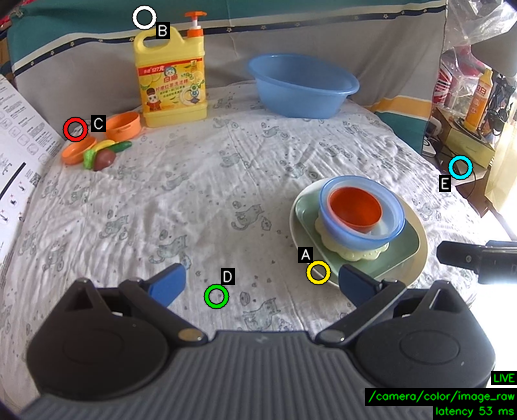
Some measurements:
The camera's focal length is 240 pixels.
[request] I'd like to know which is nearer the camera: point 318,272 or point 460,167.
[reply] point 318,272
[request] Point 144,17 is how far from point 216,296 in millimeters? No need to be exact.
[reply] approx. 693mm
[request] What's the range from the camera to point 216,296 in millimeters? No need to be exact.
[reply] approx. 231mm
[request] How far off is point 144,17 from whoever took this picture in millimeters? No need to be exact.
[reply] approx. 435mm
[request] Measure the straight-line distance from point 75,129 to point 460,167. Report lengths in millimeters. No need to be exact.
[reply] approx. 1118mm
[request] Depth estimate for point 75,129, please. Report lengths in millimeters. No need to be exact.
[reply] approx. 492mm
